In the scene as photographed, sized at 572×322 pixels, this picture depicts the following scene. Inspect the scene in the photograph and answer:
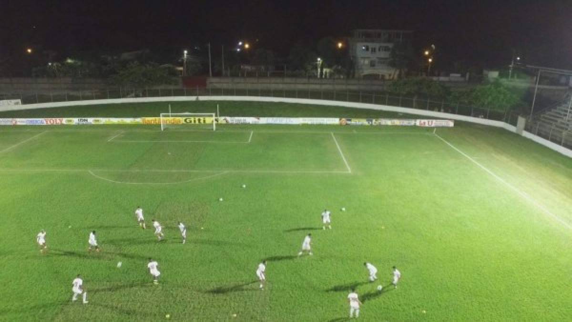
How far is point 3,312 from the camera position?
13.8m

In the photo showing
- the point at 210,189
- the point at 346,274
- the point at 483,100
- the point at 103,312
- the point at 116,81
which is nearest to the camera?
the point at 103,312

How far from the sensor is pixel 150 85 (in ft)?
214

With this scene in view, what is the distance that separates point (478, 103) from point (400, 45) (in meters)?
29.0

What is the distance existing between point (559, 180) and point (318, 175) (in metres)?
17.3

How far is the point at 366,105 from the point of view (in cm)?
5906

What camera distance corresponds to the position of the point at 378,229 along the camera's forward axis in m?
20.4

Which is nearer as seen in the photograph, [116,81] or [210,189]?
[210,189]

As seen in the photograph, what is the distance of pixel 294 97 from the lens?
63.9 metres

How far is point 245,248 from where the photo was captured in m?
18.3

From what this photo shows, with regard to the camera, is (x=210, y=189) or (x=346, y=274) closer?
(x=346, y=274)

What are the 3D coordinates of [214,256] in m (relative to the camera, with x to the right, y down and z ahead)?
(-3.15, 4.24, 17.53)

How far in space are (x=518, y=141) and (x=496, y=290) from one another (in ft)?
101

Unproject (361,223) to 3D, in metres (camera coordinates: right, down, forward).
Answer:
(4.03, 3.31, 21.16)

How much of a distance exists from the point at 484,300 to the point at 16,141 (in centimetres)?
4188

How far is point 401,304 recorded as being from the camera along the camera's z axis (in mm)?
14516

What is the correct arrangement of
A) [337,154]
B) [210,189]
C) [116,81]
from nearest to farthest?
[210,189] < [337,154] < [116,81]

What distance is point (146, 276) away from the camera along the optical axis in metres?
16.0

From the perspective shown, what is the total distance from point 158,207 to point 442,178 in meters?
19.5

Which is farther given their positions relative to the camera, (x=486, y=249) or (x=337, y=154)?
(x=337, y=154)

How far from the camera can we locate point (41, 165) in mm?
30797

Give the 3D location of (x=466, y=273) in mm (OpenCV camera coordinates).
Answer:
(7546, 4703, 16562)

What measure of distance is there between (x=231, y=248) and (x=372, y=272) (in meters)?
6.47
